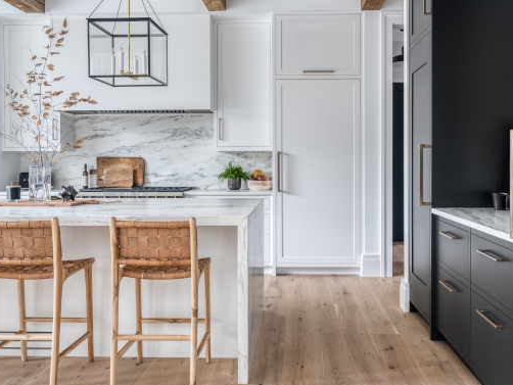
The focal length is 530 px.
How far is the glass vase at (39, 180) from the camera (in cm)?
335.4
